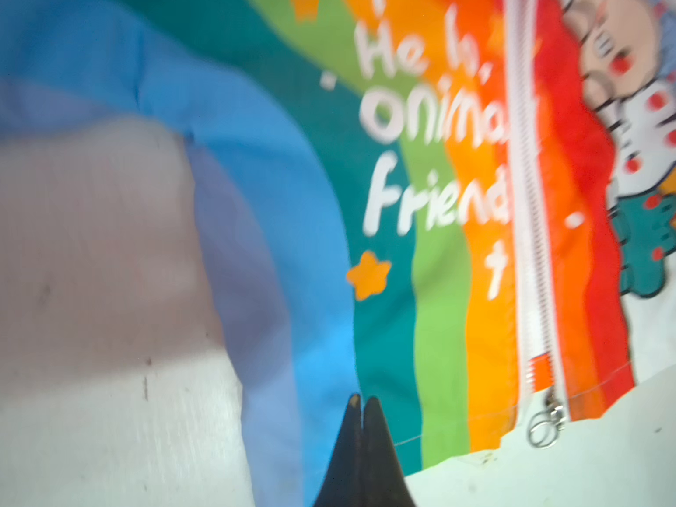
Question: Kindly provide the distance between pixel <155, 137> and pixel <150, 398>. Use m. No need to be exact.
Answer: 0.11 m

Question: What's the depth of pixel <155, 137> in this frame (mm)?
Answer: 131 mm

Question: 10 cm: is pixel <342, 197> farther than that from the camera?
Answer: Yep

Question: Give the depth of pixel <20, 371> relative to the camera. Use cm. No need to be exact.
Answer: 13 cm

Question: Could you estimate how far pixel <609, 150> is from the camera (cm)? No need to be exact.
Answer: 20 cm

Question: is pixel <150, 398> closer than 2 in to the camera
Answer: Nope

